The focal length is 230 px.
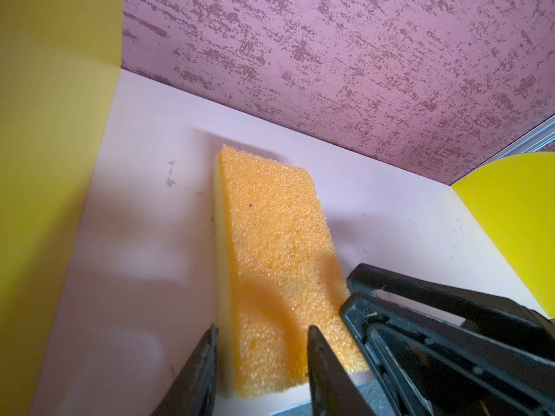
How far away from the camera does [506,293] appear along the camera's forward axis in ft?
0.963

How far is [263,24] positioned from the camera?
29.5cm

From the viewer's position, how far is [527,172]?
347mm

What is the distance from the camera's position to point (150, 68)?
30.7 cm

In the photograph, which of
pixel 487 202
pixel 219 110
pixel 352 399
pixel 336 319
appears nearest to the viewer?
pixel 352 399

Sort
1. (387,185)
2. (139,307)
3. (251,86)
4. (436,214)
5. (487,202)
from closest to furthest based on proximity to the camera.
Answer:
(139,307), (387,185), (436,214), (251,86), (487,202)

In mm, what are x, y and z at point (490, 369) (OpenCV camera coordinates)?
(73, 52, 86)

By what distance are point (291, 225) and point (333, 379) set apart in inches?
2.97

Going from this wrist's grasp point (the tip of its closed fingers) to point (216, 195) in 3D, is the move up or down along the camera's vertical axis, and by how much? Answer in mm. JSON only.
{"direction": "up", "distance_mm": 57}

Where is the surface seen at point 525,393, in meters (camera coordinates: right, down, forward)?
(0.079, 0.056, 0.081)

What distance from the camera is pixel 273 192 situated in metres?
0.140

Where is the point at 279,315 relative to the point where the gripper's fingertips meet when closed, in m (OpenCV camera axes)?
(0.008, -0.007, 0.008)

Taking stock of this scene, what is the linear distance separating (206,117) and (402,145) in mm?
486

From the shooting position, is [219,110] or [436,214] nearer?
[219,110]

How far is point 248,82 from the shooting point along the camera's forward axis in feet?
1.146

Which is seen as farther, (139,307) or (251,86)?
(251,86)

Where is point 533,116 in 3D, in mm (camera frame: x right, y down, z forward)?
(566, -190, 560)

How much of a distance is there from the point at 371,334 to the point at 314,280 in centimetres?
3.3

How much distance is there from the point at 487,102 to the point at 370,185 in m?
0.418

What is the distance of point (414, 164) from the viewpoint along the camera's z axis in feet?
1.974

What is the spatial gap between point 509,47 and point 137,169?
22.37 inches

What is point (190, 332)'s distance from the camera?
0.097 meters

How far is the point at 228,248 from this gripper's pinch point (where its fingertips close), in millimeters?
39

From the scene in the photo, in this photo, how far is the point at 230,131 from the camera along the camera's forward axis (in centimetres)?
18.7

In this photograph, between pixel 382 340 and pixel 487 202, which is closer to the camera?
pixel 382 340

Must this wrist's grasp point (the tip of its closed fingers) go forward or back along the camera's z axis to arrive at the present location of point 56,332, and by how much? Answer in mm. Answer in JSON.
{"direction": "back", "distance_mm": 19}

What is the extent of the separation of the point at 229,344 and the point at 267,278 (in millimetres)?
29
